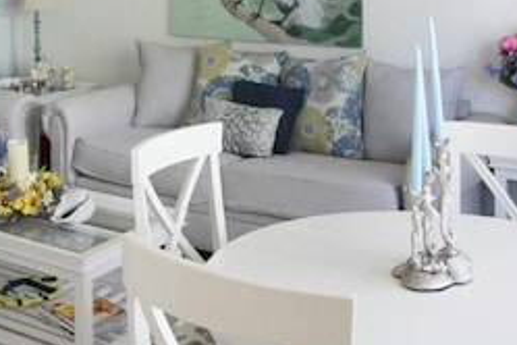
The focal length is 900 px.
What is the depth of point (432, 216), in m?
1.830
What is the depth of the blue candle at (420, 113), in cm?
167.4
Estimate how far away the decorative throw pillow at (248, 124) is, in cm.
419.1
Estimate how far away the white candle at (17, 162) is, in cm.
343.8
